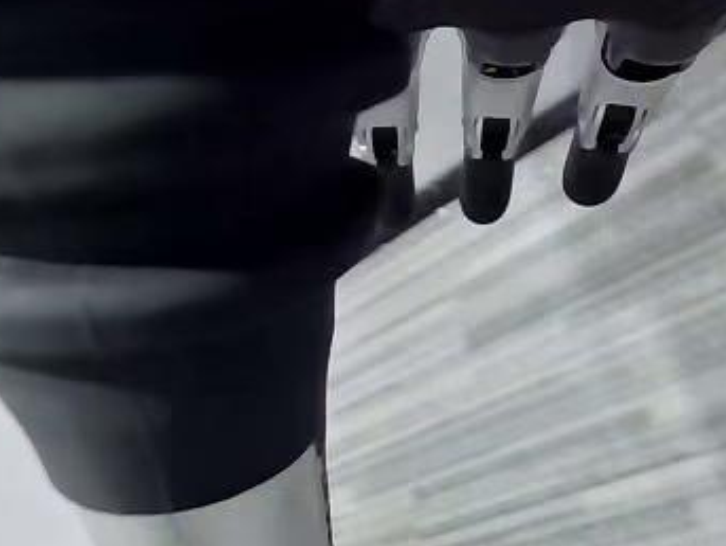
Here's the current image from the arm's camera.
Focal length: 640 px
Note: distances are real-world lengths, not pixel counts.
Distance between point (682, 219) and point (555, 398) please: Approximately 9.7 in.
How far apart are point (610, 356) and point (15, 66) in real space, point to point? Approximately 28.8 in.
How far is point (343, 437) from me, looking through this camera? Approximately 36.5 in.
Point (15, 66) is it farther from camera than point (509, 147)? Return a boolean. False
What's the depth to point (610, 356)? Approximately 27.5 in.
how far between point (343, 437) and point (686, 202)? Approximately 21.7 in.
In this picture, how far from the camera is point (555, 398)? Approximately 28.5 in.
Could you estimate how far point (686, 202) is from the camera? Approximately 28.1 in.
